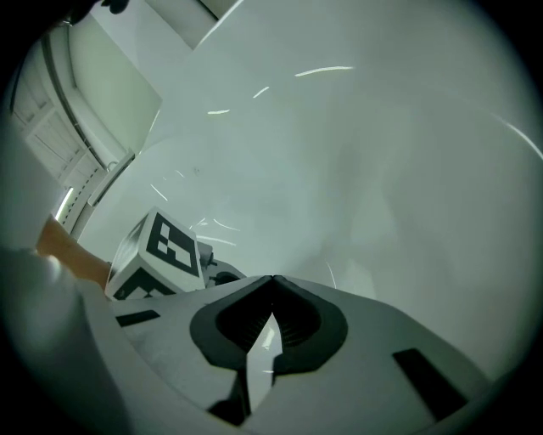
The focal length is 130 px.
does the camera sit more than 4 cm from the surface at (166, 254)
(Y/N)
Y
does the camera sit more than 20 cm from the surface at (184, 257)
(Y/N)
N
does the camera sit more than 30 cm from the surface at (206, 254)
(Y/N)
N
